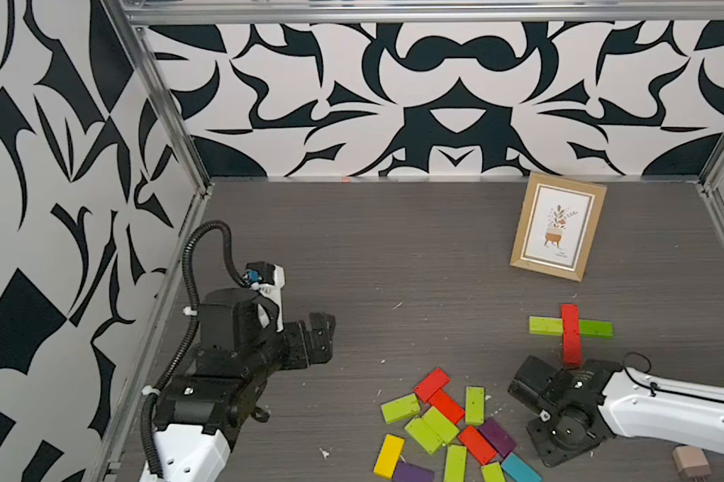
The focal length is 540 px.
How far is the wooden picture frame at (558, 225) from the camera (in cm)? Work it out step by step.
Physical span ≈ 19.3 cm
Edges: (547, 273), (569, 177)
Apparent span = √((569 - 547)² + (273 - 177)²) = 98 px
Depth = focal length · physical span / apparent span = 540 · 19.3 / 98 = 106.3 cm
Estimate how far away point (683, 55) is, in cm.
103.6
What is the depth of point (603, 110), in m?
1.14
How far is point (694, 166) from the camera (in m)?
1.26
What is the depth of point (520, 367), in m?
0.71
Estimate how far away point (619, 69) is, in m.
1.06
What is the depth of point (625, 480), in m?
0.83
